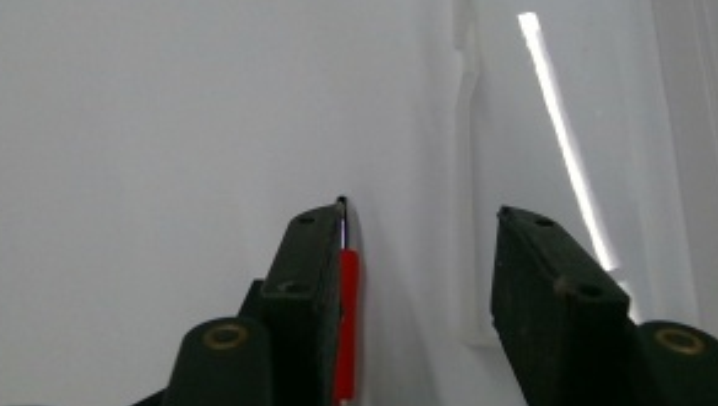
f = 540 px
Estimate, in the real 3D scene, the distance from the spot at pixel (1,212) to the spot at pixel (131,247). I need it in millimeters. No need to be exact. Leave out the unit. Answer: 41
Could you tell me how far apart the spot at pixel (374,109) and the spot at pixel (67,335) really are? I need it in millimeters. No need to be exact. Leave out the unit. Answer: 110
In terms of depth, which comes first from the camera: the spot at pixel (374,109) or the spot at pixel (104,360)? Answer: spot at pixel (104,360)
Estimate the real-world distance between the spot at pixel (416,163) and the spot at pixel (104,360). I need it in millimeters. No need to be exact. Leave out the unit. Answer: 104
